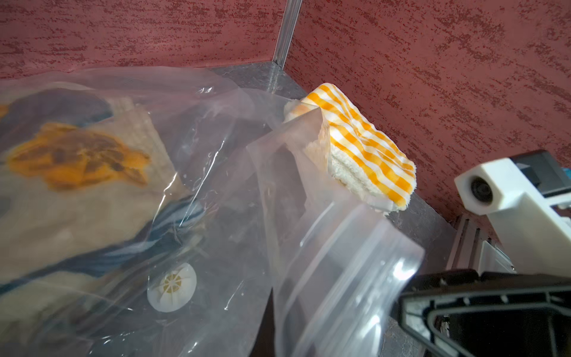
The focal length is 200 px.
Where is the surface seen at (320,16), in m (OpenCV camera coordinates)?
(0.110, -0.448, 0.597)

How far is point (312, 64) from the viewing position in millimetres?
673

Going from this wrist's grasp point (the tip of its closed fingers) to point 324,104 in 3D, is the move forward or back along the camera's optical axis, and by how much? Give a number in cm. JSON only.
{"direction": "forward", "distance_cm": 30.5}

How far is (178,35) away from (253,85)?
0.203m

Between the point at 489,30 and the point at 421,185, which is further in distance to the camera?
the point at 421,185

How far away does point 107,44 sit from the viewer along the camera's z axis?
404mm

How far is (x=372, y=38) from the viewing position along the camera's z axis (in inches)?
20.62

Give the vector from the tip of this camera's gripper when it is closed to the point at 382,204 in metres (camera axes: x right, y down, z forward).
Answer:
(0.155, -0.009, 0.217)

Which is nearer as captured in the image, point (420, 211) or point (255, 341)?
point (255, 341)

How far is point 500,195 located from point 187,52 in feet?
2.062

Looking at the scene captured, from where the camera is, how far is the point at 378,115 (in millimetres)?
587

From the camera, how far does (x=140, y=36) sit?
428 mm

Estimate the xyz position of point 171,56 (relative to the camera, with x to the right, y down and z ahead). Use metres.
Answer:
(-0.278, -0.281, 0.496)

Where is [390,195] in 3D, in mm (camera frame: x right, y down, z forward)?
(165, 27, 310)

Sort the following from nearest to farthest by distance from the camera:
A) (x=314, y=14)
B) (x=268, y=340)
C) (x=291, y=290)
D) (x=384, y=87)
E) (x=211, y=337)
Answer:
(x=268, y=340) → (x=291, y=290) → (x=211, y=337) → (x=384, y=87) → (x=314, y=14)

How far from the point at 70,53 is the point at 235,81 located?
0.325m

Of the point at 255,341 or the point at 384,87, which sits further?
the point at 384,87

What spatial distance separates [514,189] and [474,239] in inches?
19.43

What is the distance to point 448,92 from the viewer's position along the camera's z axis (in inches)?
18.01

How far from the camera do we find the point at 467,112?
1.467 feet

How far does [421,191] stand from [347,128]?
14.74 inches

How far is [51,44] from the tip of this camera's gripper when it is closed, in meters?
0.558

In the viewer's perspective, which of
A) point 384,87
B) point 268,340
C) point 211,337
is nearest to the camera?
point 268,340

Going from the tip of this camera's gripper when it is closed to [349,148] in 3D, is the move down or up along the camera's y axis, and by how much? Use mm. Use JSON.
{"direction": "up", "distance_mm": 95}

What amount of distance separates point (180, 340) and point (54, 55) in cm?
50.9

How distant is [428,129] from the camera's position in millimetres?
511

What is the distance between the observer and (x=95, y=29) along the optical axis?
0.378 meters
